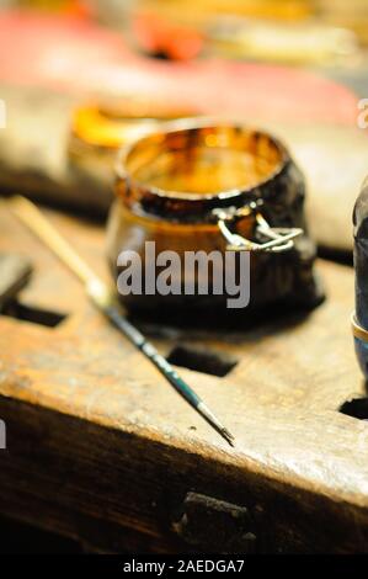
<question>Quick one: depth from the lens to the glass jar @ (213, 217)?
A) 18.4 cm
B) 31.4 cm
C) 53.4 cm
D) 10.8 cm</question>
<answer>C</answer>
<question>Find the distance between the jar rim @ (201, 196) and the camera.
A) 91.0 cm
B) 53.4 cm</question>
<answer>B</answer>
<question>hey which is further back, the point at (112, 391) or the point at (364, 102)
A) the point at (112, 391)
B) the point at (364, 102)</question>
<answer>B</answer>
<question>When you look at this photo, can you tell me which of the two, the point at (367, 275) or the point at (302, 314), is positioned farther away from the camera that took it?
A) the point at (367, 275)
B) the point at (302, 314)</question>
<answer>B</answer>
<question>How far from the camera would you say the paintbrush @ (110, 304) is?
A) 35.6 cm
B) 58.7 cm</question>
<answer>B</answer>
